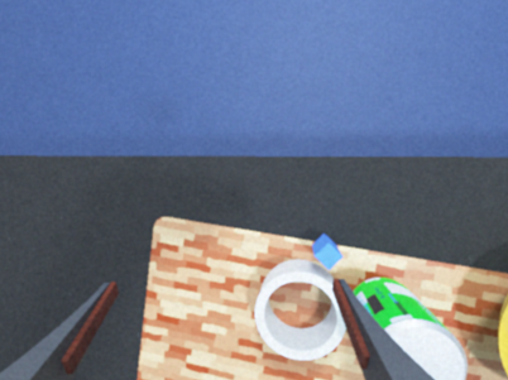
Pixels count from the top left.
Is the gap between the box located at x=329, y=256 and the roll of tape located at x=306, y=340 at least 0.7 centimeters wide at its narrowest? Yes.
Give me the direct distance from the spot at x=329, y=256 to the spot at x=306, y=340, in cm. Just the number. 10.8
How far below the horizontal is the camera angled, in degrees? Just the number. 81
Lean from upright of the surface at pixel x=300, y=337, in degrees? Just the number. 0
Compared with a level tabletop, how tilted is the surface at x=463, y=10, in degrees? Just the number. 0
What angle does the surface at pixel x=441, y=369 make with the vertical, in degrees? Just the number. 90
